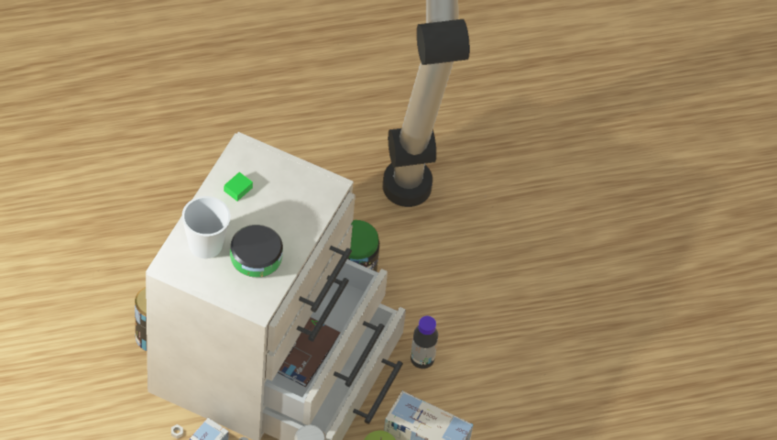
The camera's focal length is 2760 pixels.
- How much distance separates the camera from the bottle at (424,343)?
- ~474 centimeters.
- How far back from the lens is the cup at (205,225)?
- ~448 centimeters.
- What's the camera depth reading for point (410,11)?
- ~525 centimeters.
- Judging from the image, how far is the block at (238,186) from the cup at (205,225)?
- ~9 centimeters.
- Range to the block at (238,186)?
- ~453 centimeters.
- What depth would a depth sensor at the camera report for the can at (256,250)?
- ~444 centimeters.
